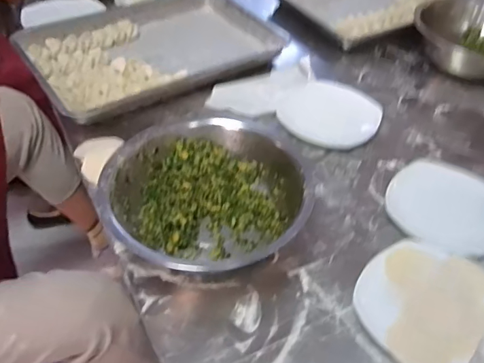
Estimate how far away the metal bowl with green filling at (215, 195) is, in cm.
66.1
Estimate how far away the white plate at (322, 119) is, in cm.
86.8
